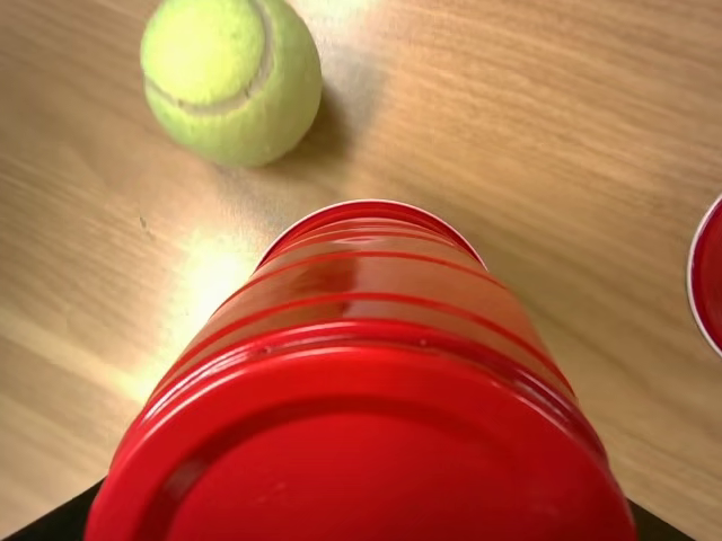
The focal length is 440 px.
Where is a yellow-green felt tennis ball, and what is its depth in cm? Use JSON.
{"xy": [231, 67], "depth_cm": 13.5}
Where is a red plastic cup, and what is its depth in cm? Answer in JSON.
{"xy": [705, 254], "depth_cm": 17.3}
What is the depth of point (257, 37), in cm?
13.6
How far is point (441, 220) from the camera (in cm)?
18.8
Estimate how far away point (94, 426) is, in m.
0.212
